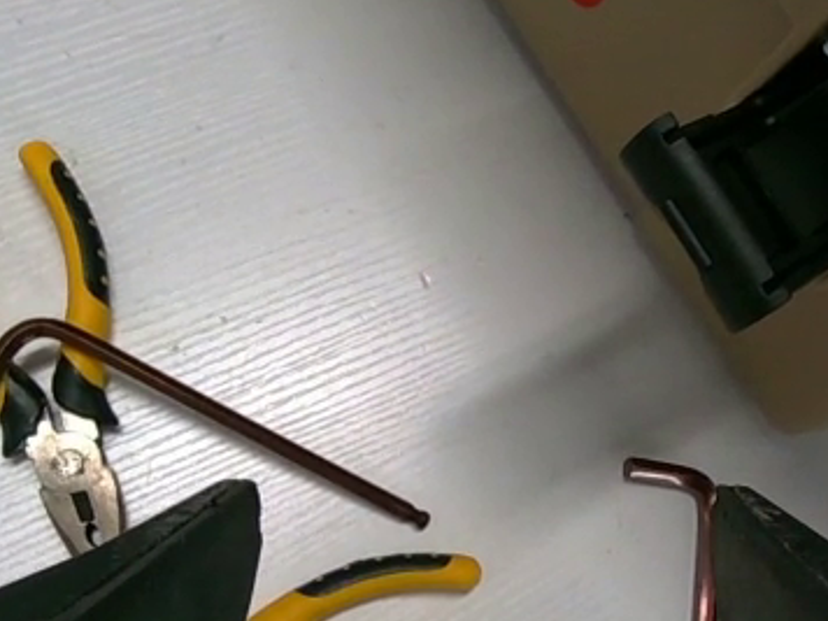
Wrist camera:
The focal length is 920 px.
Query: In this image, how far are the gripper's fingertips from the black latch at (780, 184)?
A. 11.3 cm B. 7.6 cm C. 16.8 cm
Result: A
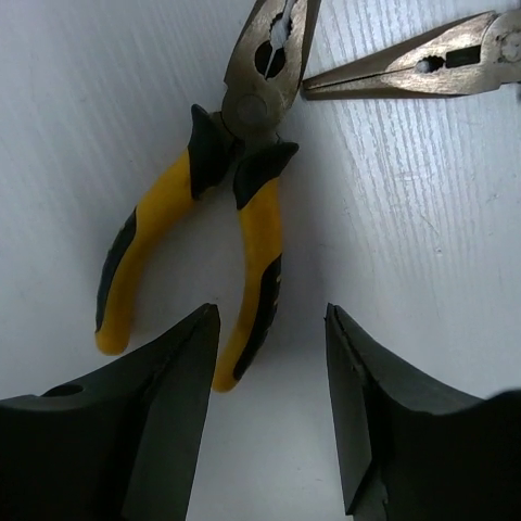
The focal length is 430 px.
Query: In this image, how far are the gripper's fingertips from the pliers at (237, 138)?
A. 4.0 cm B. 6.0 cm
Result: B
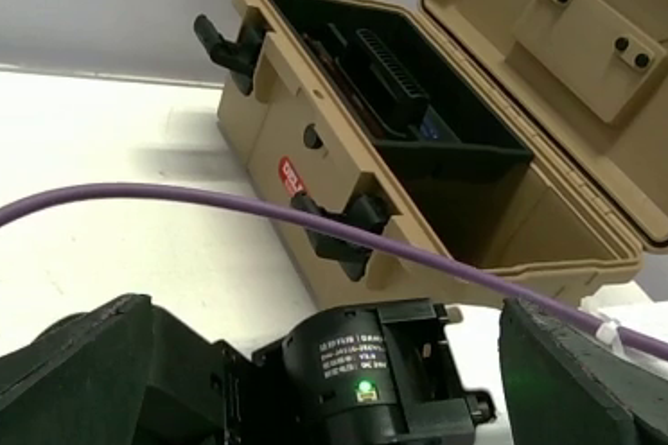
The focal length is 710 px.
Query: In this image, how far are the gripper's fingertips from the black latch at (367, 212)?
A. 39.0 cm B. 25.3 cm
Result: A
